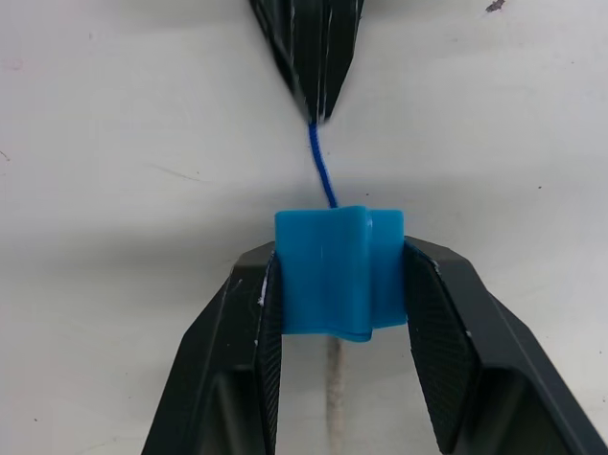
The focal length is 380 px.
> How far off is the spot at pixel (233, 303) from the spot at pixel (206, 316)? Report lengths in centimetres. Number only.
0.5
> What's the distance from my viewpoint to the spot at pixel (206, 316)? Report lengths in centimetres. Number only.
6.8
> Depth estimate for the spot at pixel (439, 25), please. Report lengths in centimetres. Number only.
11.7
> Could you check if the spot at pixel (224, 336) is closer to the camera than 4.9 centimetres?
No
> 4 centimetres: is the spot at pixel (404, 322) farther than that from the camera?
Yes
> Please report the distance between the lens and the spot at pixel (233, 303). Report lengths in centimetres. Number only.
6.9
